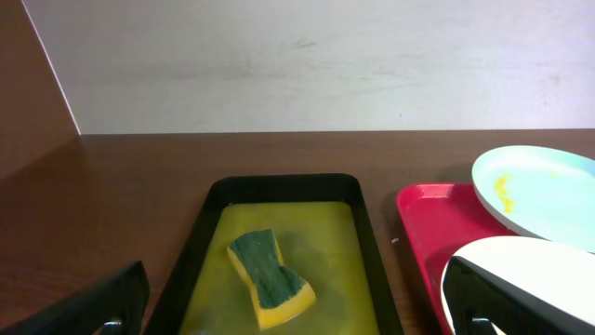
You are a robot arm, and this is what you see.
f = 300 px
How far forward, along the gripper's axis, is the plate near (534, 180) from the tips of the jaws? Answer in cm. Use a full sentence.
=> Projected onto the approach axis, the distance from the fingertips to the plate near (534, 180) comes to 28.1cm.
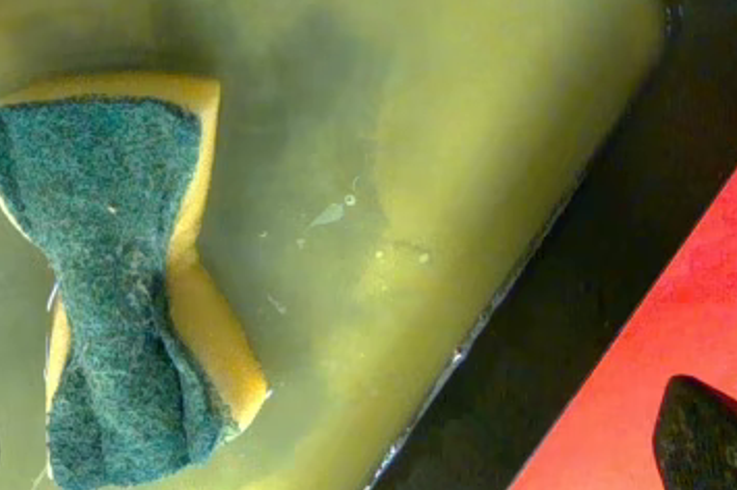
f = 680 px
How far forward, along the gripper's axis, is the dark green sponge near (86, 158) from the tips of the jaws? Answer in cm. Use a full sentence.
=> Projected onto the approach axis, the distance from the fingertips to the dark green sponge near (86, 158) comes to 5.6cm.
